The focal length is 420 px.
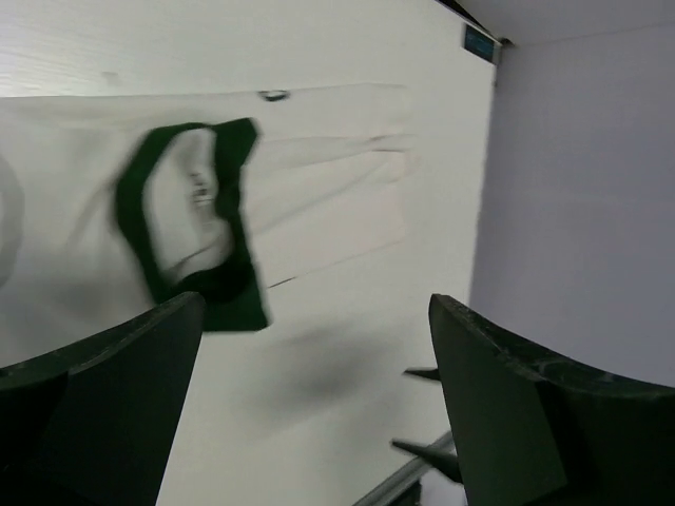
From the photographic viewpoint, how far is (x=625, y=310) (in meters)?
0.643

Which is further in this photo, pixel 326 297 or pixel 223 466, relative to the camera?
pixel 326 297

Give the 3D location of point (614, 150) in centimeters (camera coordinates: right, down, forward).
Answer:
(43.6, -16.3, 62.6)

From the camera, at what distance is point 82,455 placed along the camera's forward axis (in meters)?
0.080

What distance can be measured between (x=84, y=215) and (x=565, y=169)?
0.694 meters

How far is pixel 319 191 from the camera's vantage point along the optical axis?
438 mm

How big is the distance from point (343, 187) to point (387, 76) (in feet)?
0.479

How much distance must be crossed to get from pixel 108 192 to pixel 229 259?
0.330ft

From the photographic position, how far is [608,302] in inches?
25.96

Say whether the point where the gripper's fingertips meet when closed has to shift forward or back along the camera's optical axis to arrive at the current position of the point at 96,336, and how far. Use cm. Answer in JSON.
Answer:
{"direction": "back", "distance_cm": 4.8}

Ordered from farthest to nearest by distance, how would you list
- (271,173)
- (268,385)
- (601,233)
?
(601,233), (268,385), (271,173)

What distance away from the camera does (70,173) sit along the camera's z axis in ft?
0.894

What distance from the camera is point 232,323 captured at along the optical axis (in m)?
0.289

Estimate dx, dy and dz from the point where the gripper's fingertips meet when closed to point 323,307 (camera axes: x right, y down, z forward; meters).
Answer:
(-0.002, 0.041, 0.328)

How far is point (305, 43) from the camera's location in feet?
1.292

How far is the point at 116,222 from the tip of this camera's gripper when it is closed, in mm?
171

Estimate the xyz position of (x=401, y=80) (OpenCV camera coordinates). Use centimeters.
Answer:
(8.8, -21.6, 50.5)

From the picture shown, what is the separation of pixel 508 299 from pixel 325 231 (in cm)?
47.7

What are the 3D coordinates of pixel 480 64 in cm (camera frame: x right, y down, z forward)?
(23.4, -29.8, 63.6)

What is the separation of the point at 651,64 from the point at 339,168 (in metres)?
0.498

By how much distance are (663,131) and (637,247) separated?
6.66 inches

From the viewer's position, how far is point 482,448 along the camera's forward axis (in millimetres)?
99

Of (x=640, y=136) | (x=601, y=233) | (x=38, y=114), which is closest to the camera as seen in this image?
(x=38, y=114)

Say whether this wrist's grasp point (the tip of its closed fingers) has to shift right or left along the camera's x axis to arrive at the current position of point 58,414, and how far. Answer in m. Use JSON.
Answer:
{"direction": "left", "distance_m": 0.043}

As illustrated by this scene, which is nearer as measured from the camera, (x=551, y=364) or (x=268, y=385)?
(x=551, y=364)

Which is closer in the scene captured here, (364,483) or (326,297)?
(326,297)

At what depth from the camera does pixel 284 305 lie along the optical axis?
1.420 feet
